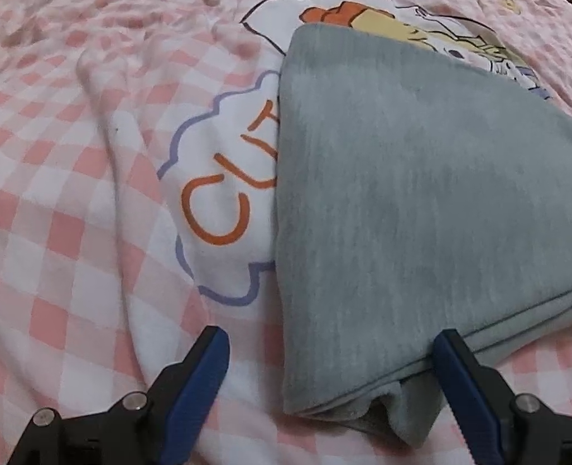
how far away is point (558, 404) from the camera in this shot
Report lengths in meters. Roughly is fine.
Around 0.11m

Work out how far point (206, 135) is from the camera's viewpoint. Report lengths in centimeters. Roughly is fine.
Around 14cm

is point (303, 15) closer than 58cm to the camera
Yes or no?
Yes

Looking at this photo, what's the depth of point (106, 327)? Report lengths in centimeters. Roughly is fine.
Around 11cm

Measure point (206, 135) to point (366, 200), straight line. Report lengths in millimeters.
Around 73mm

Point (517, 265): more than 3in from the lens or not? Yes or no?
Yes

